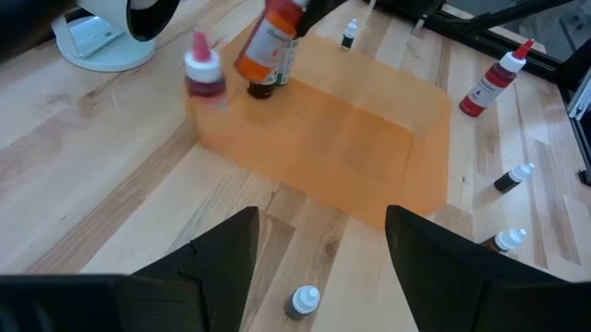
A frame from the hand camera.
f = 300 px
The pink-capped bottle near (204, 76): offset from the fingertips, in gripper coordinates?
8.8 centimeters left, then 4.4 centimeters up, then 16.4 centimeters forward.

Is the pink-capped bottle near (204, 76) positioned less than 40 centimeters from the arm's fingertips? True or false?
True.

